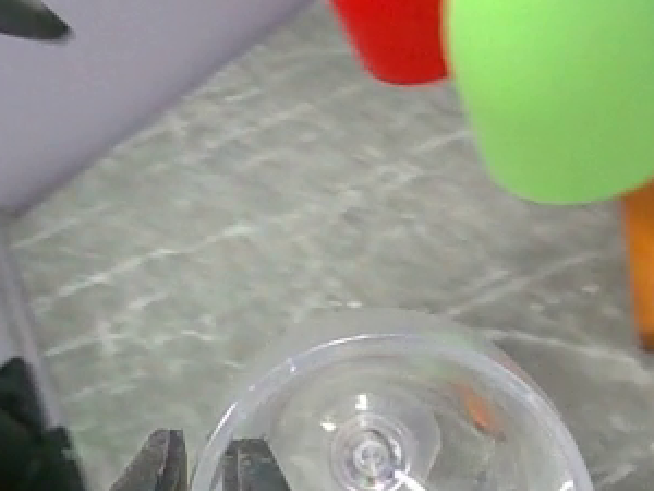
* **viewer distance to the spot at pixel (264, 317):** 62.7 cm
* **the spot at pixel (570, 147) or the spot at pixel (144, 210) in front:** The spot at pixel (570, 147)
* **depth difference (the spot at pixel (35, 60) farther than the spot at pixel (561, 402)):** 26.7 cm
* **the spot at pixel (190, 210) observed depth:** 72.7 cm
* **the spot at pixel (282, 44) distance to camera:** 81.1 cm
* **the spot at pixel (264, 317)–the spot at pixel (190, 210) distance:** 14.0 cm
